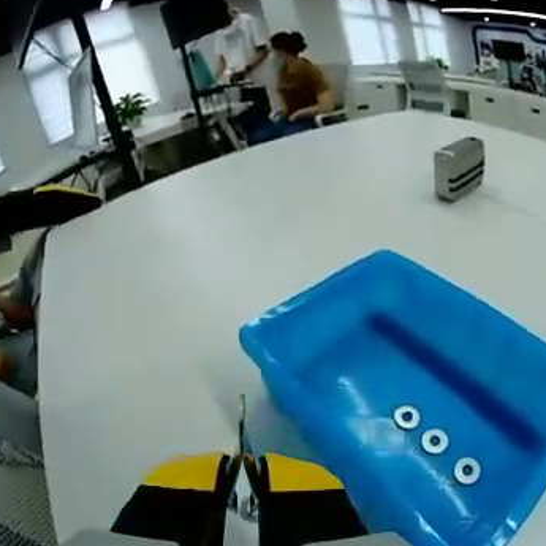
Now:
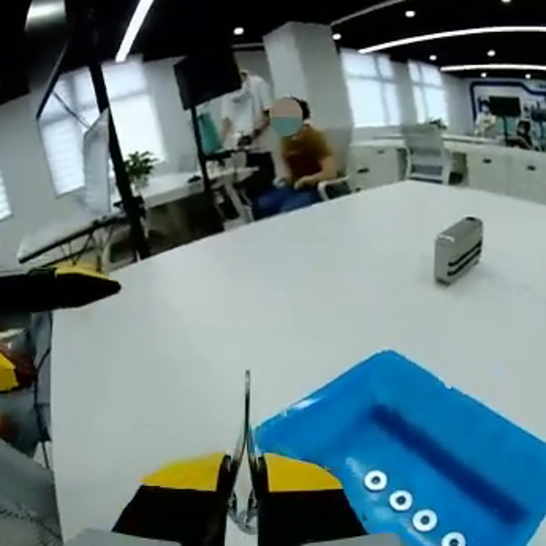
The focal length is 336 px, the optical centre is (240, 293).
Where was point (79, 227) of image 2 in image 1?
[67, 164]
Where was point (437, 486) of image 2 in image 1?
[448, 404]
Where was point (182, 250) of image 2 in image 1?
[175, 178]
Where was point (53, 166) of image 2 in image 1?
[43, 117]
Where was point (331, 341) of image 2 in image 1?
[327, 252]
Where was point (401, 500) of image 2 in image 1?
[407, 417]
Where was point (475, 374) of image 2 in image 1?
[482, 288]
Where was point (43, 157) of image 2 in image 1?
[32, 109]
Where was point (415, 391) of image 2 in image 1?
[419, 296]
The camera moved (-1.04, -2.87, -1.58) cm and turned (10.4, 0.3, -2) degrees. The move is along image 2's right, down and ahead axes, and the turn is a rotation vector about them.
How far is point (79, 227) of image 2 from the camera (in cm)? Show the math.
Match in image 1: (67, 164)
Lens distortion: too large to triangulate
Estimated depth: about 70.5 cm
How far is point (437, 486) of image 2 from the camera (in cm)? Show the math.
Match in image 1: (448, 404)
Lens distortion: too large to triangulate
Estimated depth: about 16.6 cm
